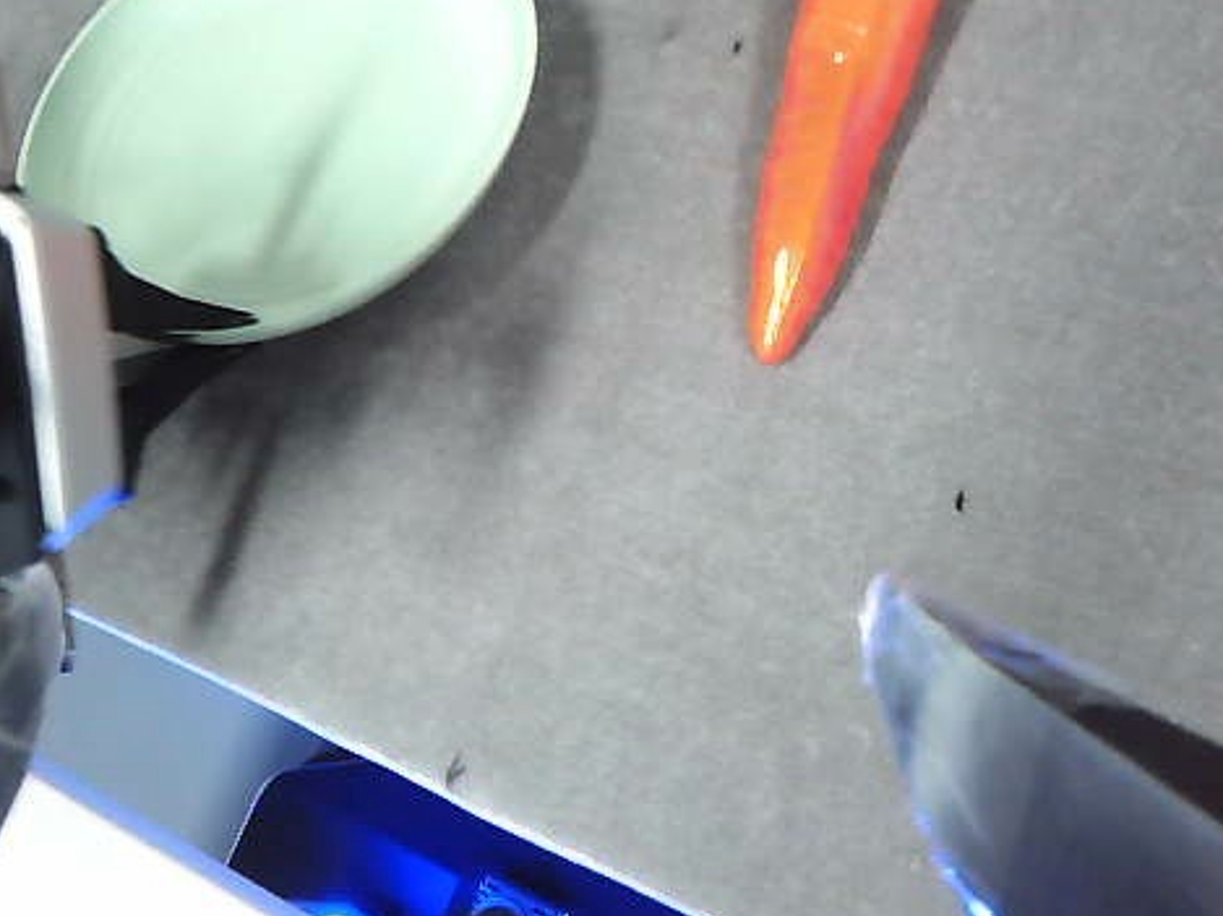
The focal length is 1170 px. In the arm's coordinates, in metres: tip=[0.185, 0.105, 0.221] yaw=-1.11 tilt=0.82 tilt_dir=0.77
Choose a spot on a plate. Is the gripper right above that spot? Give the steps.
Plate: pixel (295, 97)
Where the gripper would land: (706, 771)
Gap right in the picture ≈ -0.136 m
Gap up in the picture ≈ 0.243 m
Picture right, in the arm's axes = (cos(yaw), sin(yaw)) = (cos(-1.11), sin(-1.11)) = (0.445, -0.896)
Picture up, in the arm's axes = (-sin(yaw), cos(yaw)) = (0.896, 0.445)
Move = gap right * picture right + gap up * picture up = -0.136 * (0.445, -0.896) + 0.243 * (0.896, 0.445) = (0.157, 0.230) m
Goal = tip + move = (0.185, 0.105) + (0.157, 0.230) = (0.342, 0.335) m
Length of the move = sqrt(0.157^2 + 0.230^2) = 0.278 m
Lined up (within 0.02 m)? 0.278 >= 0.02, so no
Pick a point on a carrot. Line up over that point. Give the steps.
Carrot: pixel (843, 126)
Where the gripper would land: (706, 771)
Gap right in the picture ≈ 0.055 m
Gap up in the picture ≈ 0.174 m
Picture right, in the arm's axes = (cos(yaw), sin(yaw)) = (cos(-1.11), sin(-1.11)) = (0.445, -0.896)
Picture up, in the arm's axes = (-sin(yaw), cos(yaw)) = (0.896, 0.445)
Move = gap right * picture right + gap up * picture up = 0.055 * (0.445, -0.896) + 0.174 * (0.896, 0.445) = (0.180, 0.028) m
Goal = tip + move = (0.185, 0.105) + (0.180, 0.028) = (0.365, 0.133) m
Length of the move = sqrt(0.180^2 + 0.028^2) = 0.182 m
Lined up before the move (within 0.02 m)? 0.182 >= 0.02, so no
